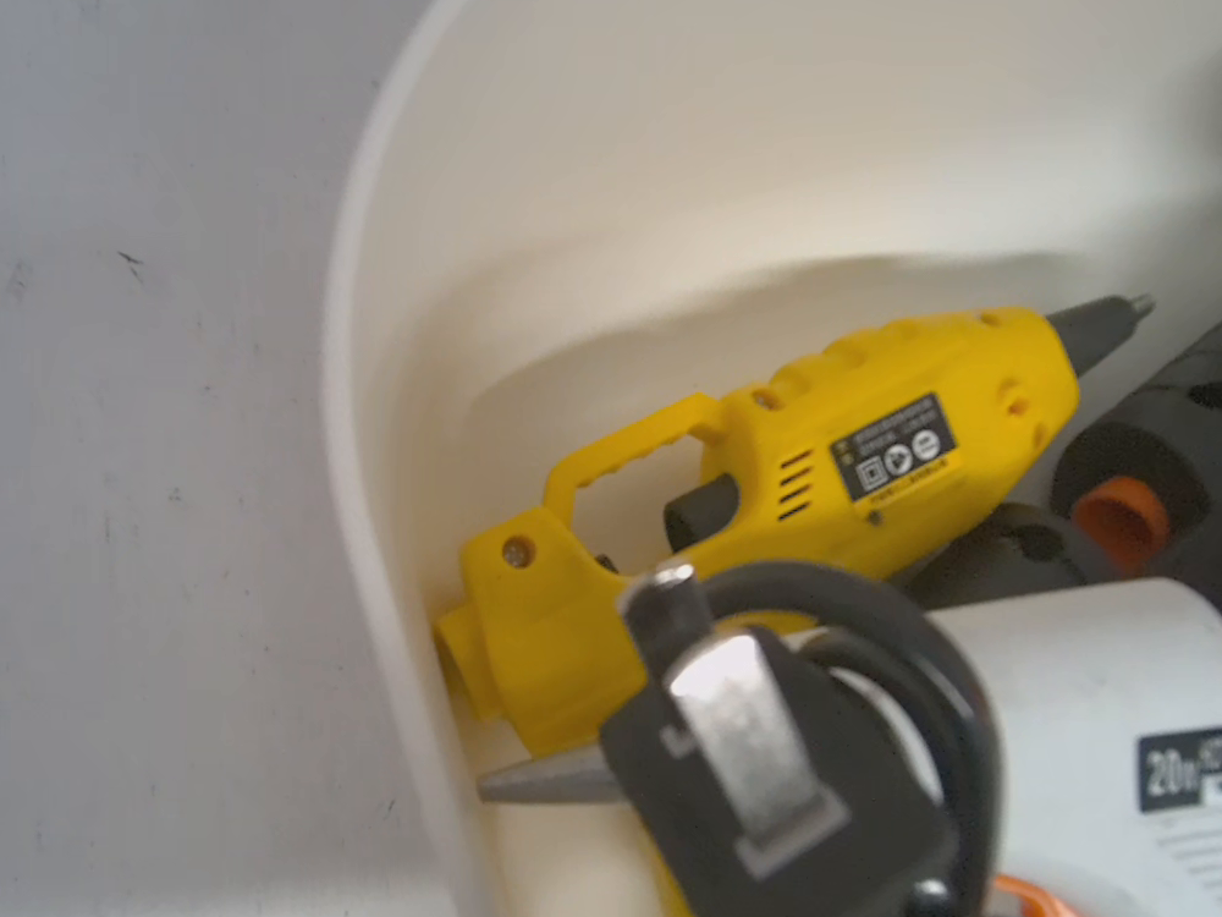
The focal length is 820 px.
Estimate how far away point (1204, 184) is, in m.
0.14
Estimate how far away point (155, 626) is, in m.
0.14
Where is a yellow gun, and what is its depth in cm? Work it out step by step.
Location: (874, 438)
Edge pixels: (453, 668), (1123, 298)
Size in the image = √((1123 − 453)² + (668 − 298)²) = 765 px
Physical size ≈ 11.8 cm
Distance = focal length × physical size ÷ size in the image = 820 × 11.8 ÷ 765 = 12.6 cm
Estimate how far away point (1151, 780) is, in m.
0.10
